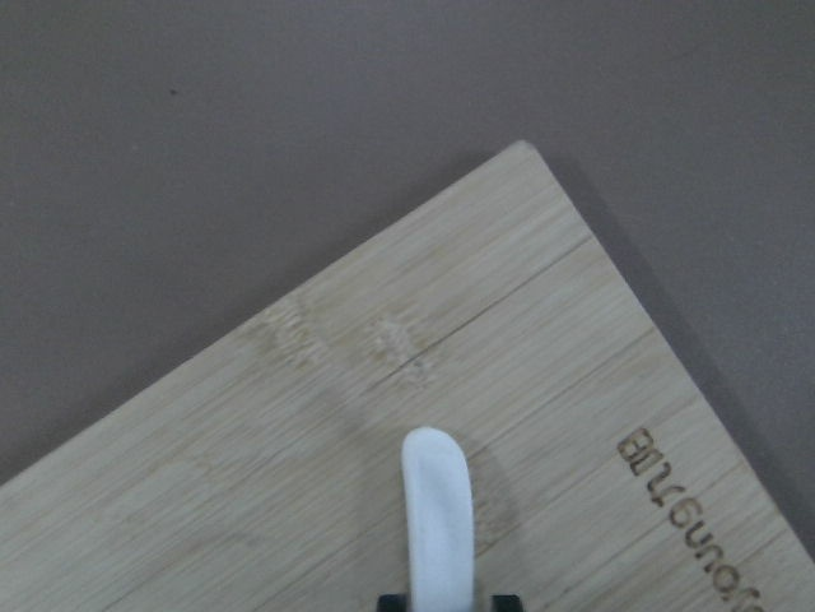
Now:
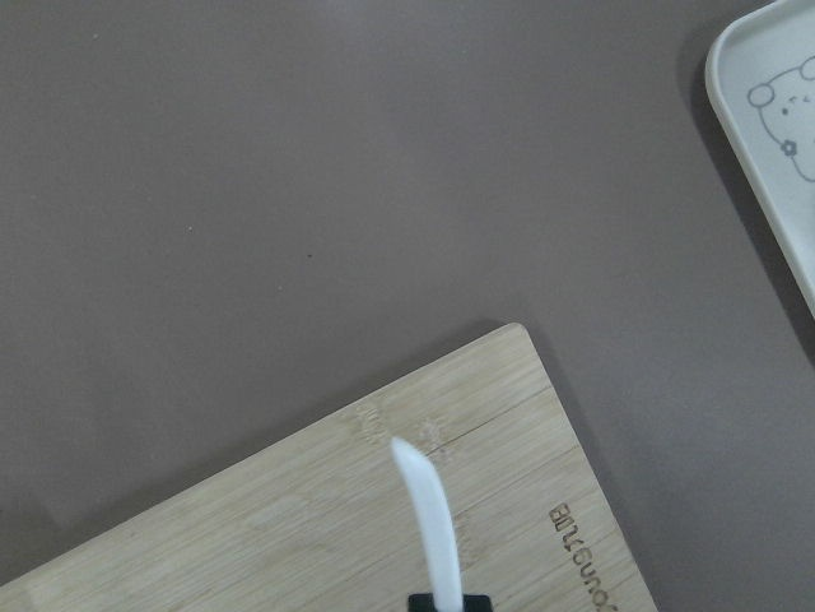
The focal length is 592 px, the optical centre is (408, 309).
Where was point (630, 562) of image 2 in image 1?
[773, 515]
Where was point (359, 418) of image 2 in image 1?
[272, 327]
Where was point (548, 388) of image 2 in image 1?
[587, 240]
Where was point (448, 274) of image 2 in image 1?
[401, 89]
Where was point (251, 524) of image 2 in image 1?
[119, 514]
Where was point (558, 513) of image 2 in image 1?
[633, 445]
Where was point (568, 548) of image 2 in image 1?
[659, 502]
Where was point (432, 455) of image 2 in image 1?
[402, 374]
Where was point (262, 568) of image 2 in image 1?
[147, 580]
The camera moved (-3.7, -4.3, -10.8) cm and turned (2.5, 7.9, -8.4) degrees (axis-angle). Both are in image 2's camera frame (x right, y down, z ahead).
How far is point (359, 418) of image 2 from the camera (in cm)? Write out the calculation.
Match in image 1: (272, 327)
Lens distortion: small
Without the rotation = (272, 327) rotated by (-2.5, -7.9, 8.4) degrees = (179, 327)
Parallax in x = 179 - 359 = -180 px
Pixels from centre = 179 - 408 = -229 px
Depth = (focal length * move right - pixels from centre * move ahead) / parallax = (592 * (-3.7) - (-229) * (-10.8)) / (-180) = (-2190.4 - 2473.2) / (-180) = -4663.6 / (-180) = 25.9 cm
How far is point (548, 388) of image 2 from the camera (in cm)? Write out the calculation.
Match in image 1: (587, 240)
Lens distortion: small
Without the rotation = (587, 240) rotated by (-2.5, -7.9, 8.4) degrees = (507, 288)
Parallax in y = 288 - 388 = -100 px
Pixels from centre = 288 - 309 = -21 px
Depth = (focal length * move down - pixels from centre * move ahead) / parallax = (592 * (-4.3) - (-21) * (-10.8)) / (-100) = (-2545.6 - 226.8) / (-100) = -2772.4 / (-100) = 27.7 cm
